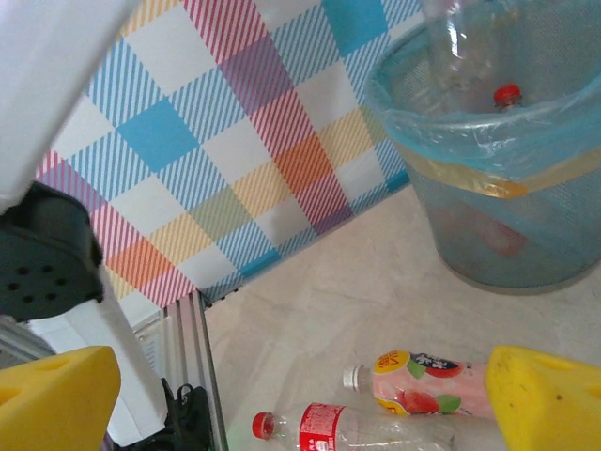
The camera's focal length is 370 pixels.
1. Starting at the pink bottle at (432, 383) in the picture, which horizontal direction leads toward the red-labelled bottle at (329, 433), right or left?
left
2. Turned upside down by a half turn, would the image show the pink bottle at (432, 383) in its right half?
no
